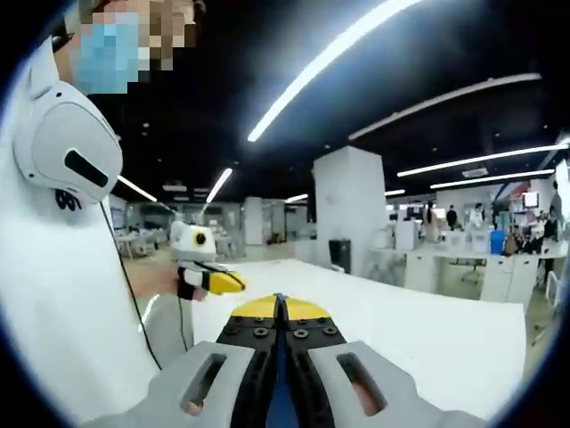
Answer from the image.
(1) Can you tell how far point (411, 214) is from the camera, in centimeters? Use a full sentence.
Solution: Point (411, 214) appears at a camera distance of 445.6 cm.
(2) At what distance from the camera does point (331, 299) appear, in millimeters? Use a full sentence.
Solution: Point (331, 299) appears at a camera distance of 1000 mm.
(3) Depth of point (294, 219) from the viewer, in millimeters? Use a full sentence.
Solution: Looking through the camera, point (294, 219) is about 6224 mm away.
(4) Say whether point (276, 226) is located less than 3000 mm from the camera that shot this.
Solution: no
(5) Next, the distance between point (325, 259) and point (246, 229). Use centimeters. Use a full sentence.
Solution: Taking depth into account, point (325, 259) and point (246, 229) are 416.1 cm apart.
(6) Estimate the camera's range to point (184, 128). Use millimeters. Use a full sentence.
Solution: The camera sees point (184, 128) at a depth of 2698 mm.
